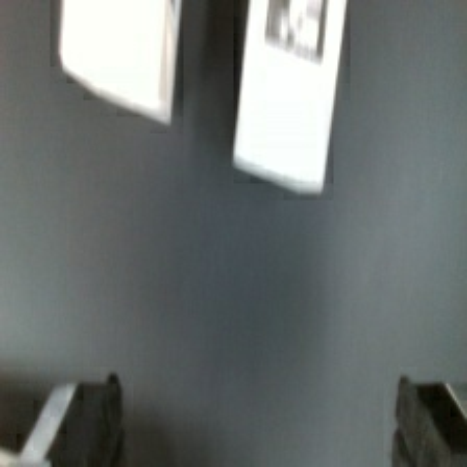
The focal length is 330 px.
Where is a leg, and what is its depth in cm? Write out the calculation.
Location: (288, 94)
Edge pixels: (240, 86), (333, 98)
Apparent size = √((333 - 240)² + (98 - 86)²) = 94 px
Real size ≈ 3.0 cm
Distance from the camera = focal length × real size / apparent size = 330 × 3.0 / 94 = 10.5 cm
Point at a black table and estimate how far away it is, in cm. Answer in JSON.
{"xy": [230, 272], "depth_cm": 14.1}
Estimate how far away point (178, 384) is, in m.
0.141
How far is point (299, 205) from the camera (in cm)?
14.1
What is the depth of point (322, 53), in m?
0.105
